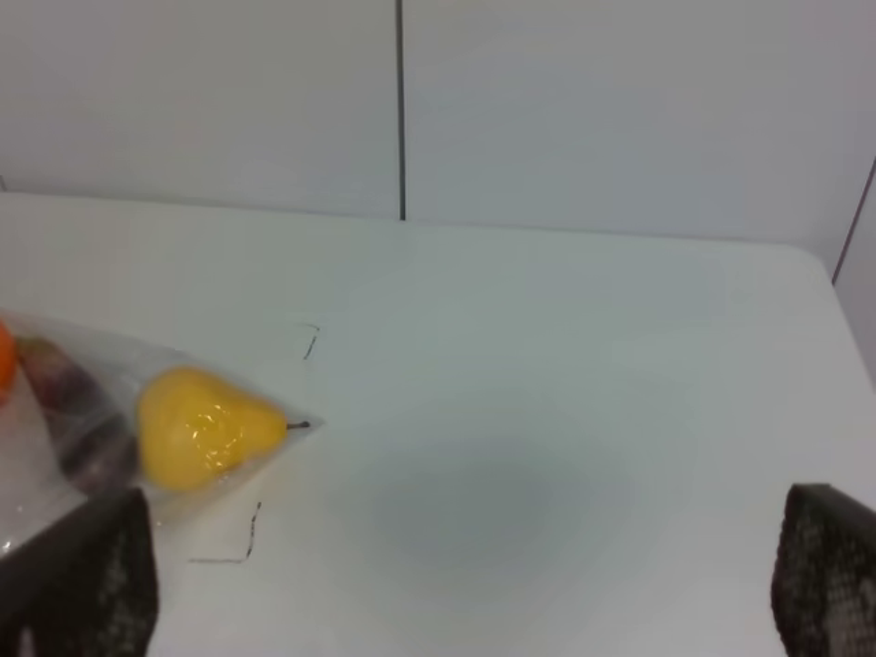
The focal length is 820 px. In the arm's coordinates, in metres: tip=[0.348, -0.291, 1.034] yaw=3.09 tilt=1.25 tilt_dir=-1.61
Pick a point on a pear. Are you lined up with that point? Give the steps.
Pear: at (204, 429)
Spot straight below the gripper: below the image
Offset right in the image ≈ -0.158 m
Offset up in the image ≈ 0.278 m
Image right, in the arm's axes = (cos(yaw), sin(yaw)) = (cos(3.09), sin(3.09)) = (-0.999, 0.052)
Image up, in the arm's axes = (-sin(yaw), cos(yaw)) = (-0.052, -0.999)
Move = offset right × image right + offset up × image up = -0.158 × (-0.999, 0.052) + 0.278 × (-0.052, -0.999) = (0.143, -0.286) m
New position = tip + move = (0.348, -0.291) + (0.143, -0.286) = (0.491, -0.577) m
Distance to move = √(0.143² + (-0.286)²) = 0.320 m
Lined up (within 0.02 m)? 0.320 ≥ 0.02, so no
